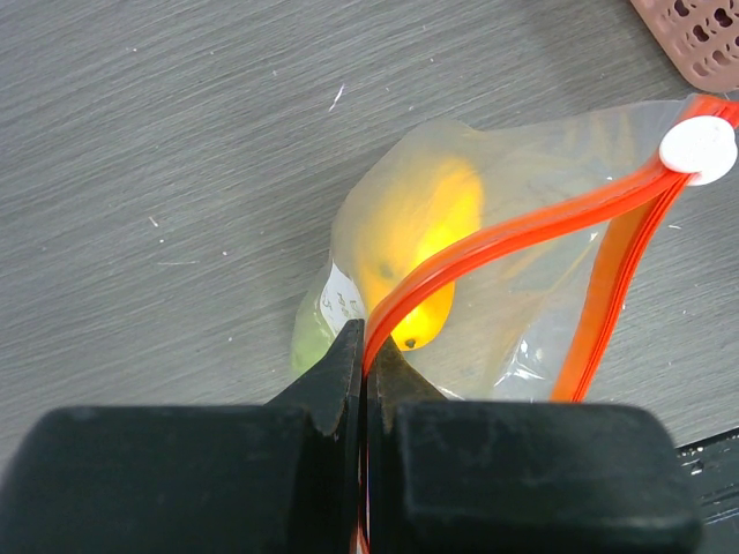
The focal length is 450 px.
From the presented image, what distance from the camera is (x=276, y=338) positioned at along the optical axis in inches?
15.20

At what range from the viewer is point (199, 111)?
378mm

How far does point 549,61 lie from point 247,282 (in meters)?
0.309

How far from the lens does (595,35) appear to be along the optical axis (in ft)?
1.194

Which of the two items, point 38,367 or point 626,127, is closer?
point 626,127

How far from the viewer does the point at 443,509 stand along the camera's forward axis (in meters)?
0.030

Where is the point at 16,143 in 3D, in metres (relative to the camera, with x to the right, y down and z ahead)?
(-0.304, -0.117, 0.385)

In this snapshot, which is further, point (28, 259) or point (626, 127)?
point (28, 259)

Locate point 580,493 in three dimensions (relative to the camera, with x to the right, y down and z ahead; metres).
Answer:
(0.014, 0.015, 0.031)

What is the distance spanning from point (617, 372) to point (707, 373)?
0.245ft

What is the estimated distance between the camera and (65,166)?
15.14 inches

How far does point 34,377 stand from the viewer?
0.395 meters

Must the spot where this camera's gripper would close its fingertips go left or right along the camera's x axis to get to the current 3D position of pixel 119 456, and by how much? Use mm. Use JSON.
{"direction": "left", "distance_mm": 16}

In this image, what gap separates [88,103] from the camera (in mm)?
381

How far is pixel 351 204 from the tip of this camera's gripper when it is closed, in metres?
0.241

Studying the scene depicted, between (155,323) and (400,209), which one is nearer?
(400,209)

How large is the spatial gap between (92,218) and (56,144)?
7.0 cm

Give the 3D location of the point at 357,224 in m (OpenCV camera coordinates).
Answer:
(-0.010, -0.045, 0.374)

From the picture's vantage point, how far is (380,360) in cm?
10.9

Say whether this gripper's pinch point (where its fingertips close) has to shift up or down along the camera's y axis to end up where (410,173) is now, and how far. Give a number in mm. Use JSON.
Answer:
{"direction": "up", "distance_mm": 103}

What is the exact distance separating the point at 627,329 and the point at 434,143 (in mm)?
223

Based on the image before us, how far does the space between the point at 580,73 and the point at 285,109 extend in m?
0.243

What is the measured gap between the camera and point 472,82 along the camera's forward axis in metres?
0.369

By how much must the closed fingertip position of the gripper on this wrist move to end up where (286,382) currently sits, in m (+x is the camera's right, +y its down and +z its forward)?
(-0.068, 0.072, 0.239)

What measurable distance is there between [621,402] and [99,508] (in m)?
0.427
